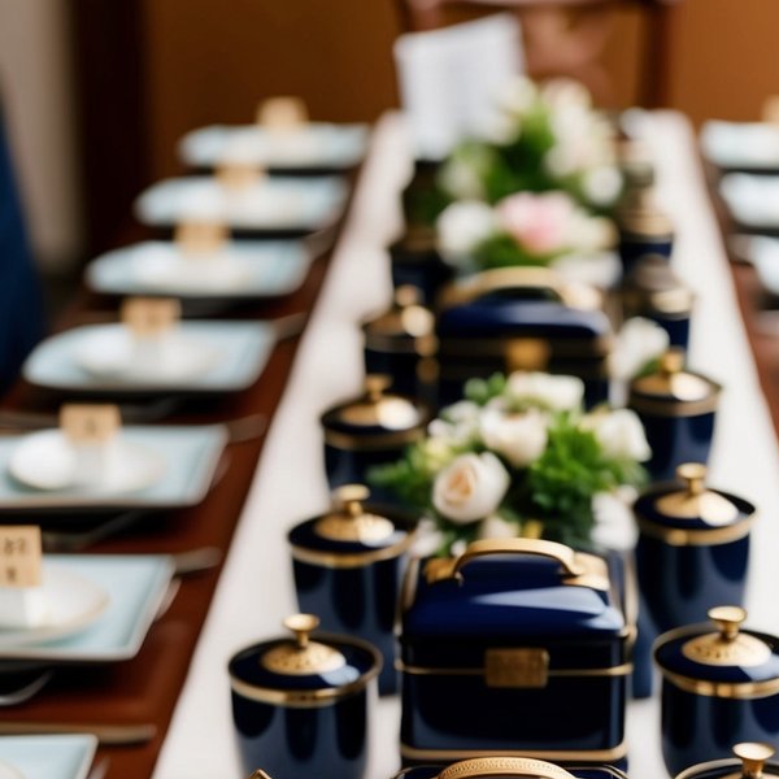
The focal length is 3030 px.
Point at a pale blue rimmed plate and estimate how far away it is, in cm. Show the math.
Pixel: (203, 336)
Endpoints: (22, 369), (269, 353)
Apparent size = √((269 − 22)² + (369 − 353)²) = 248 px
True size ≈ 20.4 cm
Depth = focal length × true size ÷ apparent size = 3030 × 20.4 ÷ 248 = 249.2 cm
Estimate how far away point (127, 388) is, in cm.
243.6
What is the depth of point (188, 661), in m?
1.968
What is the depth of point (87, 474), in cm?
220.4
